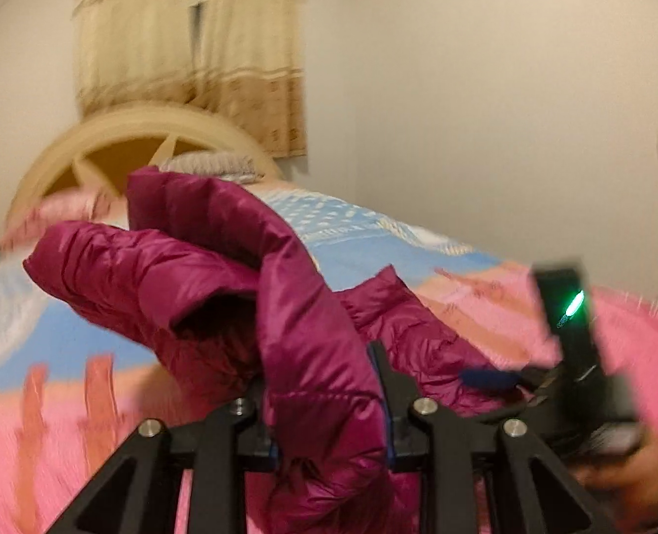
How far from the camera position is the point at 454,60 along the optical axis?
4.110 ft

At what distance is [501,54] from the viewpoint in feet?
3.372

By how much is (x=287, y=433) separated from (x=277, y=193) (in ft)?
4.042

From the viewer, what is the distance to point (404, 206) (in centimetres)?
197.0

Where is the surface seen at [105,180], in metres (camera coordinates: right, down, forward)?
(-1.309, -0.514, 1.365)

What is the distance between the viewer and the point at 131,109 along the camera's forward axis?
1295mm

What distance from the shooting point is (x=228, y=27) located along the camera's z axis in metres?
1.383

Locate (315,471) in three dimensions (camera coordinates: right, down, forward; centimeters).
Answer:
(-0.5, 7.3, 9.1)

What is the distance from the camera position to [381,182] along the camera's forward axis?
6.793 feet

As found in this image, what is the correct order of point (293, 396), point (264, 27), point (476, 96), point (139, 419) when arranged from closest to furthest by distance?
point (293, 396) < point (139, 419) < point (476, 96) < point (264, 27)

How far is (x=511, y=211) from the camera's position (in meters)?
1.333

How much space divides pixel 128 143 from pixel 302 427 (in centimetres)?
188.7

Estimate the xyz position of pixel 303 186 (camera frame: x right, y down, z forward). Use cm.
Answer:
(-18.5, -57.9, 211.4)

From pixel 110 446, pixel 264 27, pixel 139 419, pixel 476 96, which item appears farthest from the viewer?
pixel 264 27

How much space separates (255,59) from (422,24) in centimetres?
105.8

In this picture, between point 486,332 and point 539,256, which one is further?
point 539,256

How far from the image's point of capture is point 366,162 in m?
2.131

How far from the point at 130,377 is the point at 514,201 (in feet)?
5.330

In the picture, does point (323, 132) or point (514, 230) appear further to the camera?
point (323, 132)

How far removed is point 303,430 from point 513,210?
63.07 inches

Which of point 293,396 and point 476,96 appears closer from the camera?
point 293,396

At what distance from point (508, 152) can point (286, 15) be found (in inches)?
64.33

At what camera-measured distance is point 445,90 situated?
1.386m
